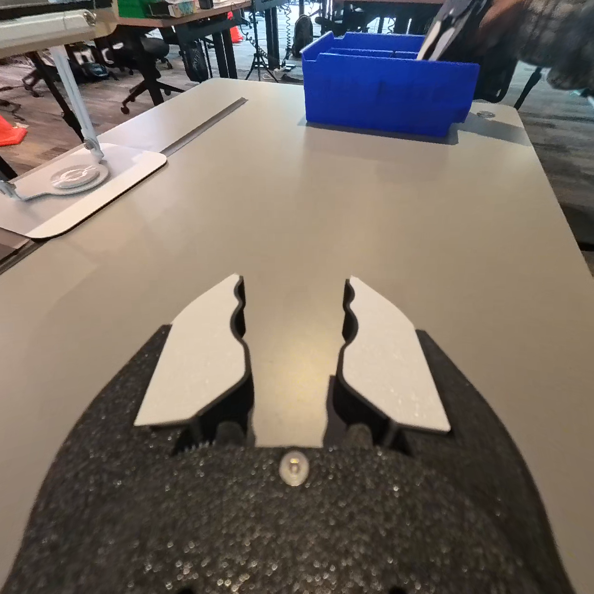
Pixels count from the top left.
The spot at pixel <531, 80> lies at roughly 49.4 inches from the camera.
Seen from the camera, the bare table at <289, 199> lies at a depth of 13.4 inches.
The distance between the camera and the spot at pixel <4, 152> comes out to 81.4 inches.
